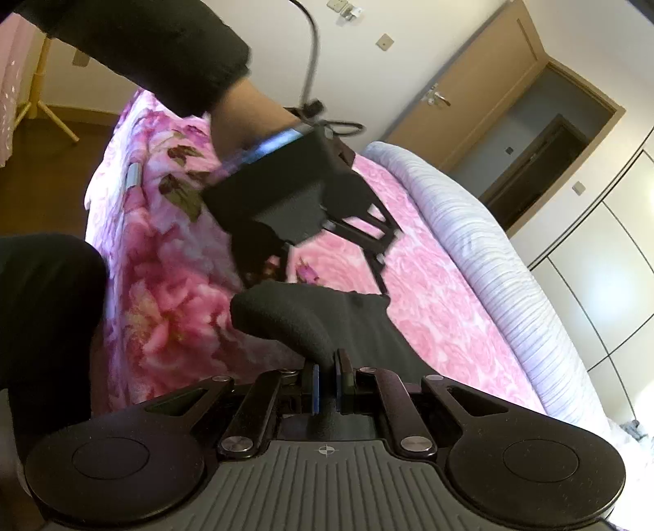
Q: Camera-to-spot at (345, 394) range (metres)?
A: 0.090
Q: Does the gap between the lens and the spot at (562, 361) exceed 0.27 m? True or false?
A: True.
Q: In the actual world, the spot at (527, 414) is how far from the spot at (276, 474) (metres)?
A: 0.063
Q: depth from camera for the spot at (584, 299)
Give it in metres.
A: 1.591
Q: I'm wondering how far the spot at (345, 394) is from the spot at (562, 361). Give it in metres.
A: 0.785
Q: Guess how far the spot at (527, 414) is from the lens. Give it in metres.
A: 0.061
